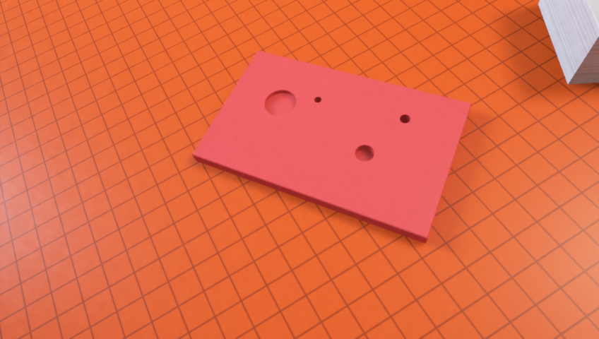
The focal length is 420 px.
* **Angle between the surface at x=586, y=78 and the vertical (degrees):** 0
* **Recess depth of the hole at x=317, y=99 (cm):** 0.4
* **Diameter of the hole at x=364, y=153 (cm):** 1.1
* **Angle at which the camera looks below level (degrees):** 60
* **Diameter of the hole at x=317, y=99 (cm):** 0.5
